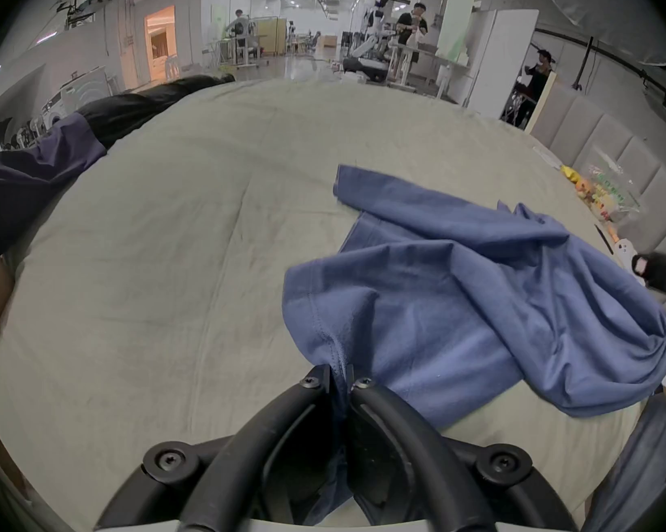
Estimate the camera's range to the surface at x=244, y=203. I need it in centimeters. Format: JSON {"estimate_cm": 22.7}
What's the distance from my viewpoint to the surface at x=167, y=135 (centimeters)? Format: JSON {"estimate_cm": 34.2}
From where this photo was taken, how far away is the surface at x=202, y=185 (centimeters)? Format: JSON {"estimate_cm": 24.2}
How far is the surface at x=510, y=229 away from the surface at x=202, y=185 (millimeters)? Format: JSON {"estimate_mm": 349}
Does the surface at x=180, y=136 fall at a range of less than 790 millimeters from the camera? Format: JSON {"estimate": true}
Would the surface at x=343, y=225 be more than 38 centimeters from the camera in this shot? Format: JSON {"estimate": false}
